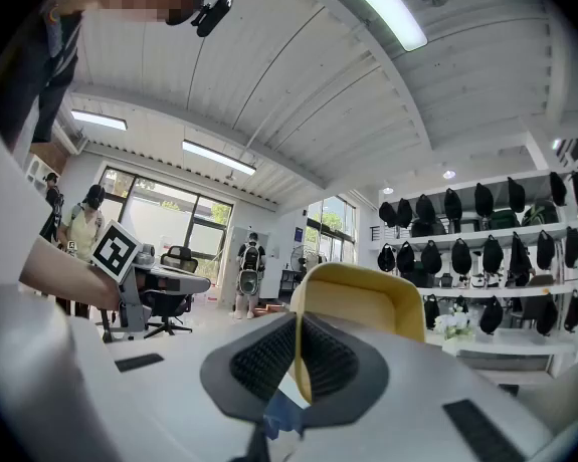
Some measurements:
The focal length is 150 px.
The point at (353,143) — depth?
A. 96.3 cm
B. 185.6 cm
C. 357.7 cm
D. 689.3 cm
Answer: B
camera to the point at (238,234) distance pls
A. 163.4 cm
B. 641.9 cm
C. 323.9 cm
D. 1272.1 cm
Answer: C
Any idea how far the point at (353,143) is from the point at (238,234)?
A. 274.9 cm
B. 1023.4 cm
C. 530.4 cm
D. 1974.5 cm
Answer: A
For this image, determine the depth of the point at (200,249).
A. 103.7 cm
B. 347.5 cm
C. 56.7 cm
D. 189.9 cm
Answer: B
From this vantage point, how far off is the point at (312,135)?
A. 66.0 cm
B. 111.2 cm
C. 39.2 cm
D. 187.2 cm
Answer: D
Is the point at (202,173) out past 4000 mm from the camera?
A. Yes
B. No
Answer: B
